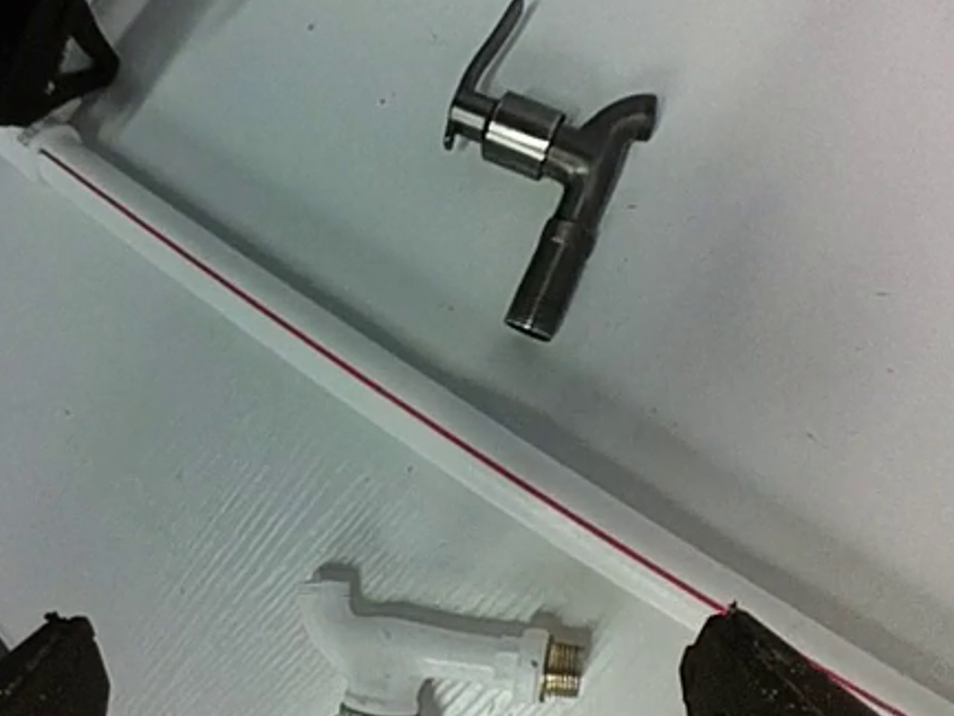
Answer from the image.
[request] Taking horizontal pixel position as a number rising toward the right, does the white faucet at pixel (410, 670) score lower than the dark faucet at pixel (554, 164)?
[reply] yes
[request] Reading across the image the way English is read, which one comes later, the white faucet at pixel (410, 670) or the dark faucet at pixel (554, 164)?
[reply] the dark faucet
